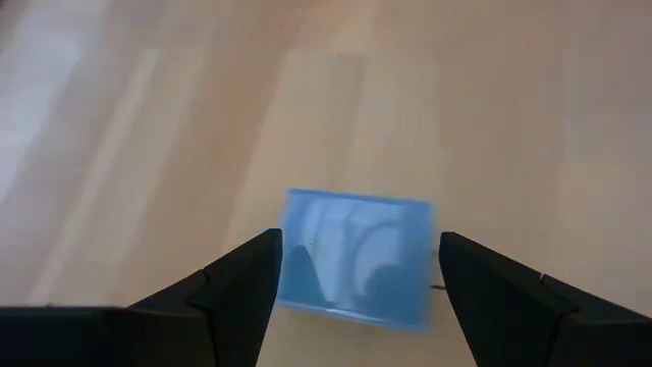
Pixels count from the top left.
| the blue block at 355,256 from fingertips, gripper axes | Left by 0.1 centimeters, then down by 0.6 centimeters, then forward by 0.3 centimeters |
